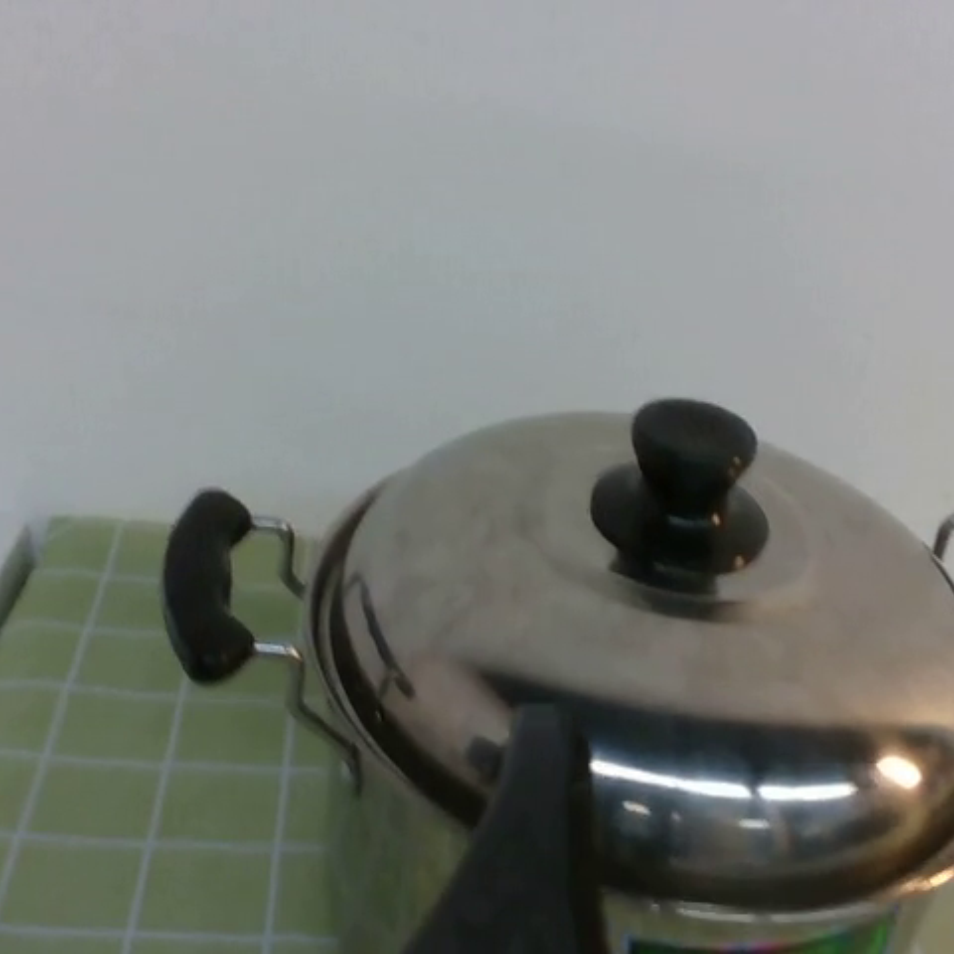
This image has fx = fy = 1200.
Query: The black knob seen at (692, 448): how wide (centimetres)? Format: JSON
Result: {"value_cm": 3.4}
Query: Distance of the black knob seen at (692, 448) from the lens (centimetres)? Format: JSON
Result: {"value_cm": 34.8}
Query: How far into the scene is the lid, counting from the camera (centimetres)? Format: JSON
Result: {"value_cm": 33.3}
